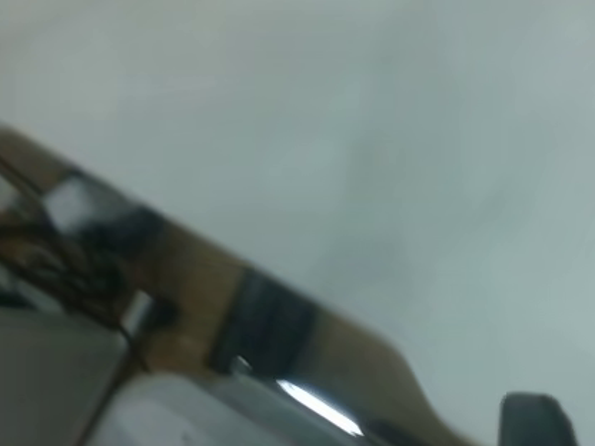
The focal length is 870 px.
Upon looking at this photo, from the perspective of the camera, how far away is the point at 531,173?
46.8 cm

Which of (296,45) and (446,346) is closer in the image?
(446,346)

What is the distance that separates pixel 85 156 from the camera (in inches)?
22.90

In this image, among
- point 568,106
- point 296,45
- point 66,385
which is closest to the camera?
point 568,106

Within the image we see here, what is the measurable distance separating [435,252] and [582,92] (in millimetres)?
117

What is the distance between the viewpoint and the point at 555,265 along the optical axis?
45.5 cm

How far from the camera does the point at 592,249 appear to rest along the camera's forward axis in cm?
44.9

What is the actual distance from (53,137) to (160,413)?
1.017 ft

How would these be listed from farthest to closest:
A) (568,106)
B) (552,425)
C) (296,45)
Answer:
(296,45), (568,106), (552,425)

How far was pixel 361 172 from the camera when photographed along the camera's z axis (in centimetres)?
50.6

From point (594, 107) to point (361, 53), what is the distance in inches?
5.51

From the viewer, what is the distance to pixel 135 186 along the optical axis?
0.563 metres

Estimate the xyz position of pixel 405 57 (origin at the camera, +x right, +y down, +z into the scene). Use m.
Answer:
(0.063, -0.097, 0.510)

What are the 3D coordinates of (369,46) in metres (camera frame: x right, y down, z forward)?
(0.043, -0.105, 0.520)

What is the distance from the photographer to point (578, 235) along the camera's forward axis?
17.84 inches

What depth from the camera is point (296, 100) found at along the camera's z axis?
53.1 cm

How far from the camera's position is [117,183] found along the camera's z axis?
22.37 inches

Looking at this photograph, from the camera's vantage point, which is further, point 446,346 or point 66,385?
point 66,385

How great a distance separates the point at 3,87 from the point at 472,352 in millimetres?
372

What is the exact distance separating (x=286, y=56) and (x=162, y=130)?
0.308 feet

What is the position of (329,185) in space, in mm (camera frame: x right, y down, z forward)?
(19, -22, 512)

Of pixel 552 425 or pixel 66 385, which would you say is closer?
pixel 552 425

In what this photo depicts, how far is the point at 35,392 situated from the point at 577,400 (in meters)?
0.795
